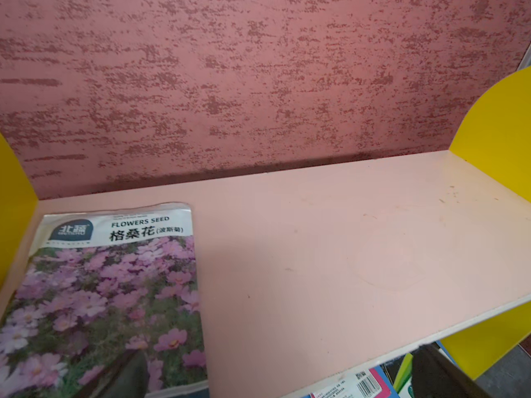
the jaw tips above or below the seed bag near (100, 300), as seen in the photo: below
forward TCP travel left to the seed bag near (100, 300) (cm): 6.3
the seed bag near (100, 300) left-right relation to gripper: left
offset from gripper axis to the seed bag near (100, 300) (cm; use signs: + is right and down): [-10.7, 3.7]
